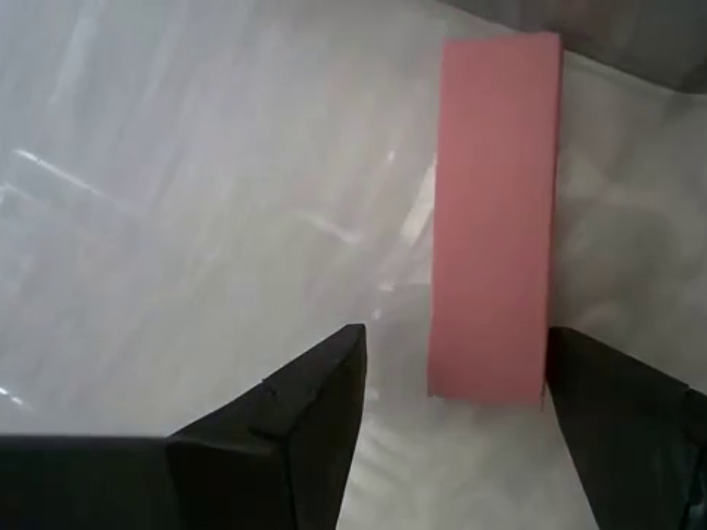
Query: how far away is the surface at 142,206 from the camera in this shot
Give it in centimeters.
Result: Close to 14.6cm.
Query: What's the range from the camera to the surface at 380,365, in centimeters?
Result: It's 12.1cm away.
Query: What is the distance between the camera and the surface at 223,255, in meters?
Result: Roughly 0.137m from the viewpoint.
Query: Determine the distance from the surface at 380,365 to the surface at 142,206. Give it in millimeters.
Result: roughly 84mm
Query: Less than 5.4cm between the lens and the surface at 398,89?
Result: No
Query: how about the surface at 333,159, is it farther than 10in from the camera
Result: No
